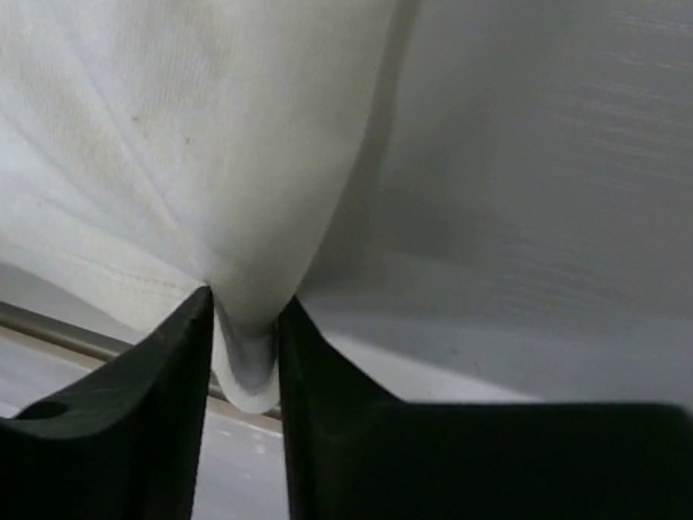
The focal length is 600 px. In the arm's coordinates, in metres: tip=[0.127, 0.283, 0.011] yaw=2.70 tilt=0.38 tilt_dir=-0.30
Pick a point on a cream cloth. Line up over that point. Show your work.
Cream cloth: at (103, 61)
Going straight down, the gripper lands at: (244, 299)
Gap right in the image ~ -0.029 m
Gap up in the image ~ 0.061 m
Image right, in the arm's axes = (cos(yaw), sin(yaw)) = (cos(2.70), sin(2.70)) = (-0.904, 0.427)
Image up, in the arm's axes = (-sin(yaw), cos(yaw)) = (-0.427, -0.904)
Move = gap right * image right + gap up * image up = -0.029 * (-0.904, 0.427) + 0.061 * (-0.427, -0.904) = (0.000, -0.068) m
Goal = tip + move = (0.127, 0.283) + (0.000, -0.068) = (0.127, 0.215) m
Distance to move = sqrt(0.000**2 + (-0.068)**2) = 0.068 m
Already lined up (within 0.02 m)? 0.068 >= 0.02, so no
